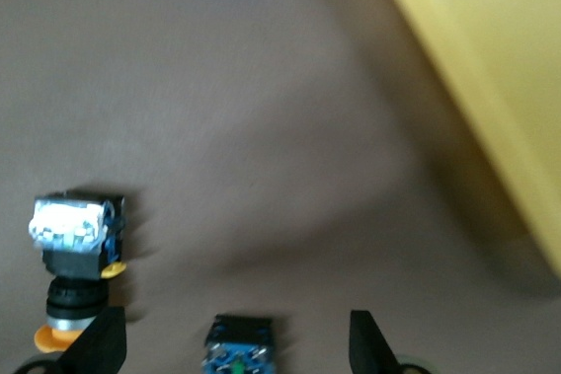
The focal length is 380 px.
The gripper is lined up with the yellow tray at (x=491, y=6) once it moves 12.3 cm to the right and 14.1 cm up.
In the gripper's forward direction, the gap from the tips to the yellow tray measures 4.0 cm.
